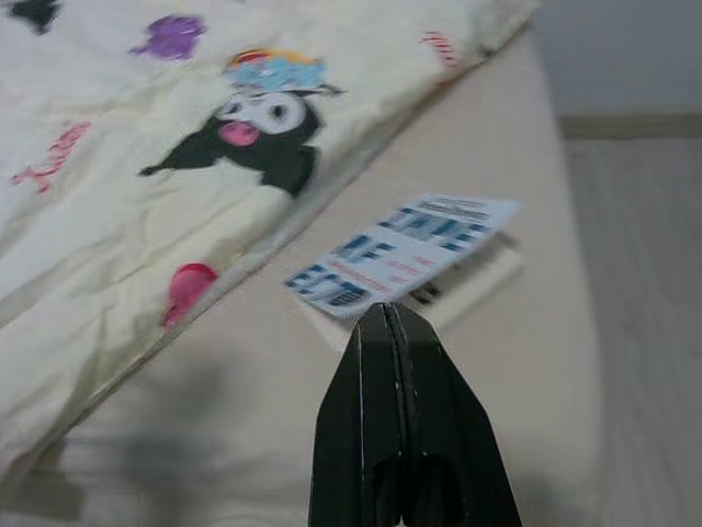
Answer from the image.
Estimate depth: the point at (327, 235). Round it.
50 cm
Tell me the distance from the camera to the point at (534, 405). Round it.
38 cm
What's the z-distance of the point at (65, 54) from the camera? Round it.
63 cm
The point at (111, 429) or the point at (219, 121): which one is farther away from the camera?
the point at (219, 121)
